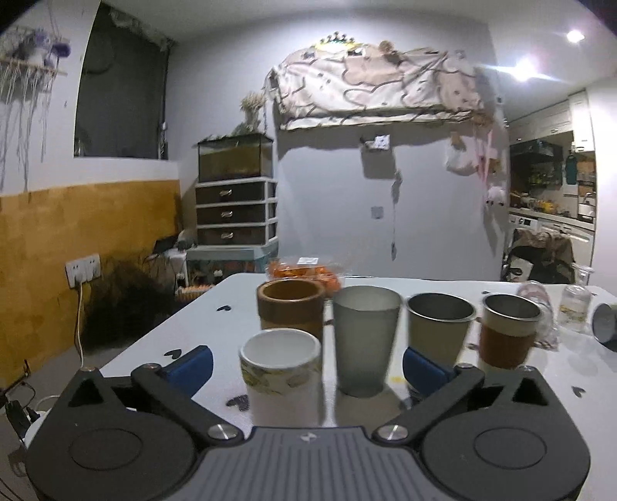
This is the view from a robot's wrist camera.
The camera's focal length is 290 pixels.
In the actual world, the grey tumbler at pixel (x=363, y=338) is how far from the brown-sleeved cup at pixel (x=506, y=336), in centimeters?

Roughly 16.6 cm.

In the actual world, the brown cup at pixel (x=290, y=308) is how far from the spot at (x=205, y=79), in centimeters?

Roughly 155.3 cm.

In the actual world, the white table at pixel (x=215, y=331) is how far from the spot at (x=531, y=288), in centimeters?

Roughly 57.6 cm.

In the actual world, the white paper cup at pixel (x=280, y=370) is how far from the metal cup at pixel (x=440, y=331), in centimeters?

Roughly 16.6 cm.

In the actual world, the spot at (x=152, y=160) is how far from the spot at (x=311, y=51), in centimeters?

Roughly 94.7 cm.

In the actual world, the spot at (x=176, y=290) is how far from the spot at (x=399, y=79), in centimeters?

Roughly 134.8 cm.

